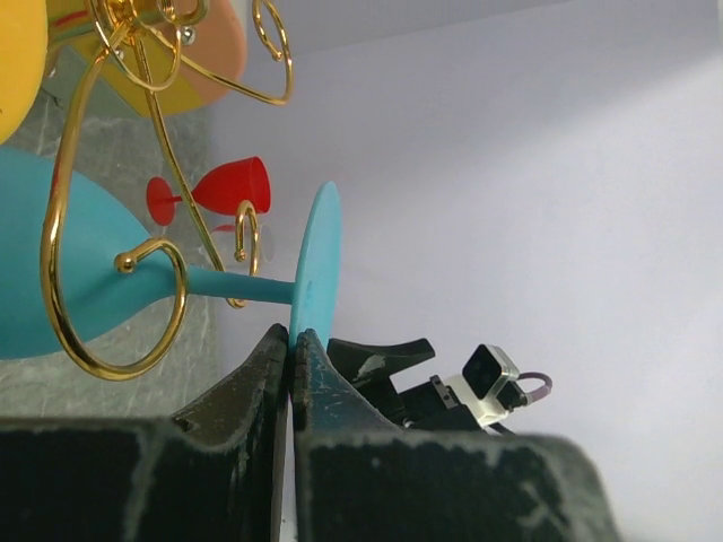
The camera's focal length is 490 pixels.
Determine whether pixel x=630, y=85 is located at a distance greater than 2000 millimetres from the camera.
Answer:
no
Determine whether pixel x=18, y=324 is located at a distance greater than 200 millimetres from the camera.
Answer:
no
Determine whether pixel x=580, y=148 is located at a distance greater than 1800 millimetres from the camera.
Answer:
no
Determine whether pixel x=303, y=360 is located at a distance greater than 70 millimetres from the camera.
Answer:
yes
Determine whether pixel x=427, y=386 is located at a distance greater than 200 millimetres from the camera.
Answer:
yes
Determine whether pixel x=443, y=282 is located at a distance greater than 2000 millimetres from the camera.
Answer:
no
